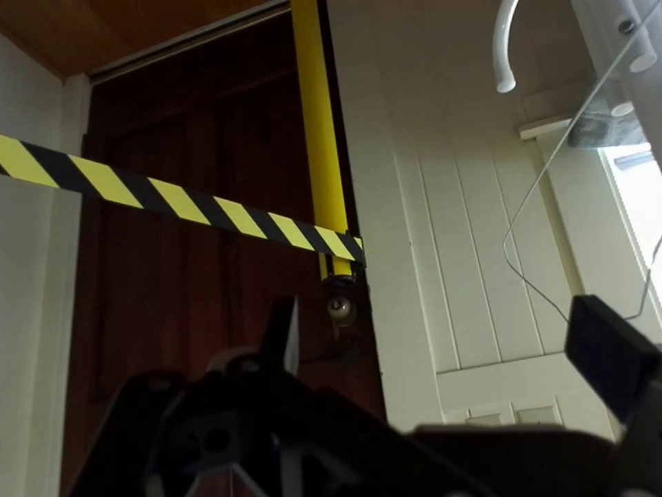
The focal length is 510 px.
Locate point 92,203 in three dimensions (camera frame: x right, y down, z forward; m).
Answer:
(-0.750, -0.142, 1.605)

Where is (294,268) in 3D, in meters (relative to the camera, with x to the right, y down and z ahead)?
(-0.093, 0.051, 1.278)

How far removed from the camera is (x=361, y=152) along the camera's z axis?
4.304ft

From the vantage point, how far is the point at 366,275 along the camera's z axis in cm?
118.8

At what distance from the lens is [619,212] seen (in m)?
1.040

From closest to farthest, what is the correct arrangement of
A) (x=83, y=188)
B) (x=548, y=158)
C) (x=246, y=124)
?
1. (x=83, y=188)
2. (x=548, y=158)
3. (x=246, y=124)

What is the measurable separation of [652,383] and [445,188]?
1137 mm

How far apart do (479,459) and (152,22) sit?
5.927 feet

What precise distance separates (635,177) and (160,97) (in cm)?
138.7

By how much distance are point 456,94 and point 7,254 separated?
4.198 ft

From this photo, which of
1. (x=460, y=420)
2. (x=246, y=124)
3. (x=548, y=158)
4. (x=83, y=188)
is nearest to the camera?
(x=83, y=188)

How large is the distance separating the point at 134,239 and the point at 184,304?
295mm

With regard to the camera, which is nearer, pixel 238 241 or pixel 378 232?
pixel 378 232

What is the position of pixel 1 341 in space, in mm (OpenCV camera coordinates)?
(-852, 240, 1323)

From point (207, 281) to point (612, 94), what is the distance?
1151 millimetres

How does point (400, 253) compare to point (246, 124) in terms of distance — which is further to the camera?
point (246, 124)

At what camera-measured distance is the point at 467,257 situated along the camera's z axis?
3.698 ft

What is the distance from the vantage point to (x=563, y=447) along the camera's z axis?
0.090 m

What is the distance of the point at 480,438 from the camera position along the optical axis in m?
0.093

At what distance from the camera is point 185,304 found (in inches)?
53.39

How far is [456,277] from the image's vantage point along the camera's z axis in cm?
112.0

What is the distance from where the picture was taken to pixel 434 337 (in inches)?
42.72

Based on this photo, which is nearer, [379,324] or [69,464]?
[379,324]
